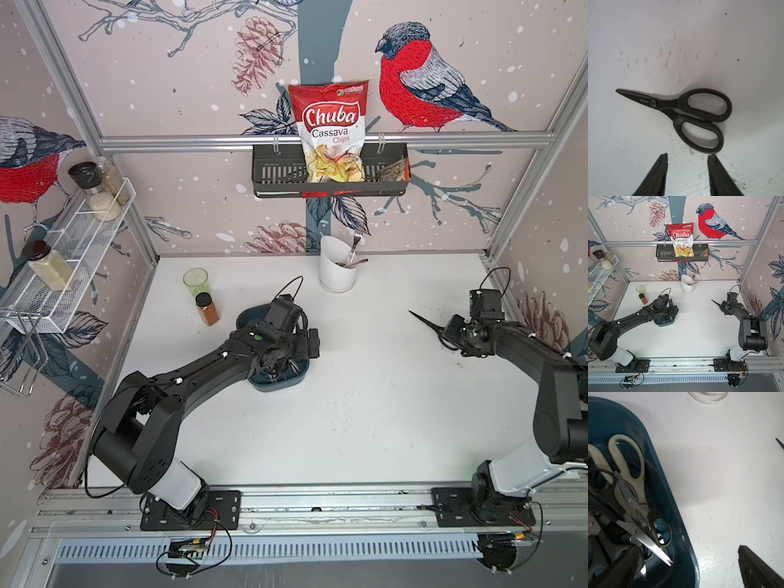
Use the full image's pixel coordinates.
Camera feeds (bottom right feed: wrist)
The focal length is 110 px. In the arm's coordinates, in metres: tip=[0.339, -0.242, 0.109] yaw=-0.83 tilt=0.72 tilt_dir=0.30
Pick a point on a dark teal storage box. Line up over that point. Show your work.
Dark teal storage box: at (683, 527)
Spot straight below the gripper: (674, 535)
Gap right in the image ≈ 0.004 m
Gap up in the image ≈ 0.012 m
Image right, in the arm's axes = (cos(yaw), sin(yaw)) = (cos(-0.83), sin(-0.83)) = (0.675, -0.738)
Image up, in the arm's axes = (-sin(yaw), cos(yaw)) = (0.738, 0.675)
Move = gap right × image right + gap up × image up = 0.004 × (0.675, -0.738) + 0.012 × (0.738, 0.675) = (0.012, 0.005) m
Target = tip + move = (0.339, -0.242) + (0.012, 0.005) = (0.351, -0.237) m
Length of the move = √(0.012² + 0.005²) = 0.013 m
Lined up already (within 0.02 m)? 0.013 < 0.02, so yes
